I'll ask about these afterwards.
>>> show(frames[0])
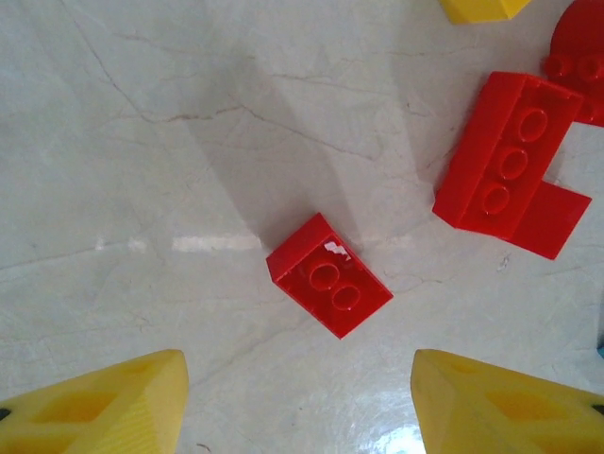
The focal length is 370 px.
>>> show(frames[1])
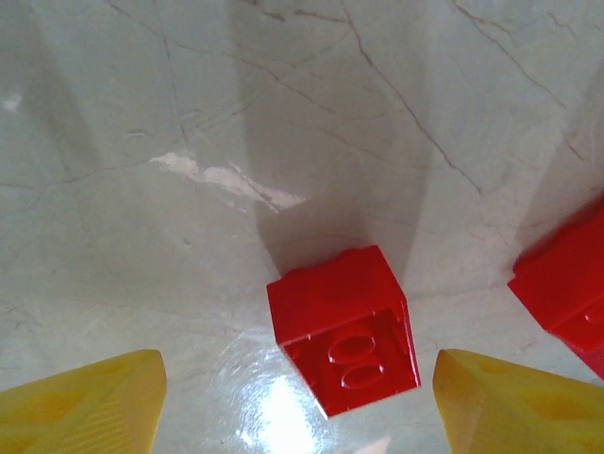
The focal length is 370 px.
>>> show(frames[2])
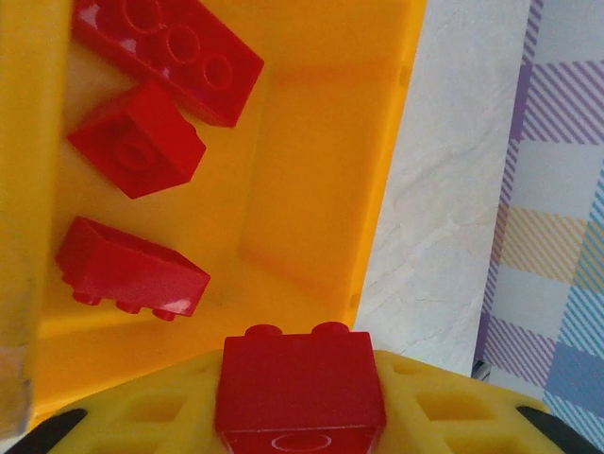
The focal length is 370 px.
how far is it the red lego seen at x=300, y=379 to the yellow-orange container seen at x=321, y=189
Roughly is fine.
4 in
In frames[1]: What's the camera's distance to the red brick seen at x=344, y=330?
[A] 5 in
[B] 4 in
[B]
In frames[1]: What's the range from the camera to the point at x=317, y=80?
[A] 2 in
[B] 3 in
[B]
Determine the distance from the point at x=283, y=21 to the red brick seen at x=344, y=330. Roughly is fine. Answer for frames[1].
3 in
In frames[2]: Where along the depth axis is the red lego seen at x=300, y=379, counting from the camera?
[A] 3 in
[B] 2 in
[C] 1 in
[A]
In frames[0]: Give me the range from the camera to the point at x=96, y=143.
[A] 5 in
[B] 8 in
[A]
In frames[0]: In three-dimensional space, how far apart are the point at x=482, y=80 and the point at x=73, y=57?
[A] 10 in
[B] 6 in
[B]
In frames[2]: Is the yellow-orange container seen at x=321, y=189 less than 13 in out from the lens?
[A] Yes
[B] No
[A]
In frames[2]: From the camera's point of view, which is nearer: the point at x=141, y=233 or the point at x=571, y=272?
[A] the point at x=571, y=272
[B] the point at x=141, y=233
[B]
